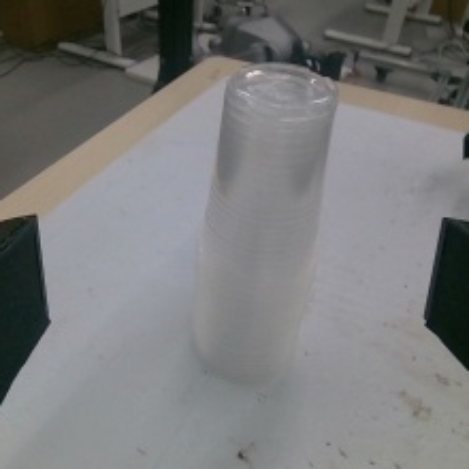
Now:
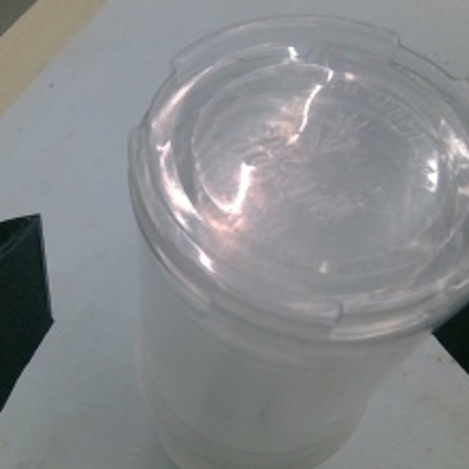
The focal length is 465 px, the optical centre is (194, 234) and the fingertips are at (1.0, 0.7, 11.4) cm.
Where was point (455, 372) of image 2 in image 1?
[396, 333]
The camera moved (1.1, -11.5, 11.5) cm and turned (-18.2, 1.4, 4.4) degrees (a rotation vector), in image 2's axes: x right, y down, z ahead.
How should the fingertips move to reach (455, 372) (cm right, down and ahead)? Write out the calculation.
Same point in image 1: (396, 333)
Lens distortion: small
With the camera's turn undone = (396, 333) rotated by (18.2, -1.4, -4.4) degrees = (382, 169)
Disparity in y = 169 − 372 = -203 px
Pixels from centre = 169 − 234 = -65 px
Depth = (focal length × move down − pixels from centre × move ahead) ÷ disparity = (465 × (-11.5) − (-65) × 11.5) ÷ (-203) = (-5347.5 − (-747.5)) ÷ (-203) = -4600 ÷ (-203) = 22.7 cm
Right of the camera ≈ 12.9 cm
Down from the camera ≈ 6.8 cm
From the fingertips = (right, down, depth) − fingertips = (12.9, 6.8, 22.7) − (1.0, 0.7, 11.4) = (11.9, 6.1, 11.3) cm
Would the fingertips close on that exact spot? no
